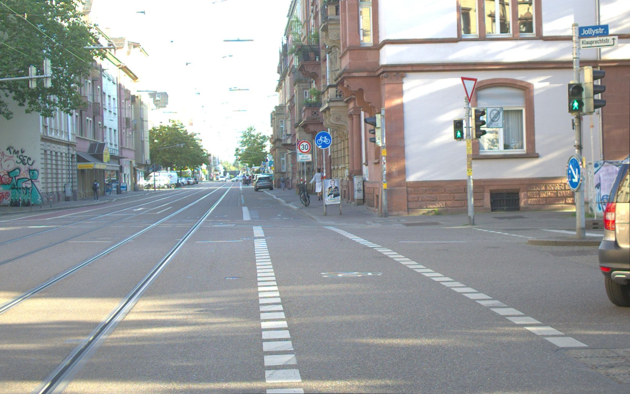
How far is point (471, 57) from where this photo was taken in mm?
36584

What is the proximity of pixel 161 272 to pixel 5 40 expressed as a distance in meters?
56.6

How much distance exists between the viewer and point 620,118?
3671cm

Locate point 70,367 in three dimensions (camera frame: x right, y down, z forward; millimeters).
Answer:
(-1952, 1395, 9043)

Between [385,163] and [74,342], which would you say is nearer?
[74,342]

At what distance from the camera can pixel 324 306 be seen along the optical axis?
12.5 meters

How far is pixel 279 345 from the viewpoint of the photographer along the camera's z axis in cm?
968

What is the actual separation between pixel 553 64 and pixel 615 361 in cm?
2877

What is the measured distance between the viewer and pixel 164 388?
798cm

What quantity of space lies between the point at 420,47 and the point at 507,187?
5.33m

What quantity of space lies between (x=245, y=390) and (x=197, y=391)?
33 cm

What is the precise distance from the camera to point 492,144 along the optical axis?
37.3m

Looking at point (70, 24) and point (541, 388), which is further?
point (70, 24)

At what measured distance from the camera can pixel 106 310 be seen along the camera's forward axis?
12.9 m

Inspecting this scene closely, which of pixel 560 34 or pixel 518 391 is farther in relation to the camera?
pixel 560 34

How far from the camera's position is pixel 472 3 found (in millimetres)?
36801

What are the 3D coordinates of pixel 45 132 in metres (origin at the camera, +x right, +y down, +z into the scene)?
(-16.94, -3.82, 71.23)

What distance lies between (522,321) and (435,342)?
1.51 meters

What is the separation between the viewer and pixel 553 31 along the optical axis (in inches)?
1446

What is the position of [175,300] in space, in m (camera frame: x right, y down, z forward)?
(-1.66, 1.29, 13.57)

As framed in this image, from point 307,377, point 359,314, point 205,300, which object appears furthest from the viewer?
point 205,300

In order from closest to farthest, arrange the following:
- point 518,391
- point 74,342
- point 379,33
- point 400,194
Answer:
point 518,391
point 74,342
point 400,194
point 379,33

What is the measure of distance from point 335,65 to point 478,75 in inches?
1254
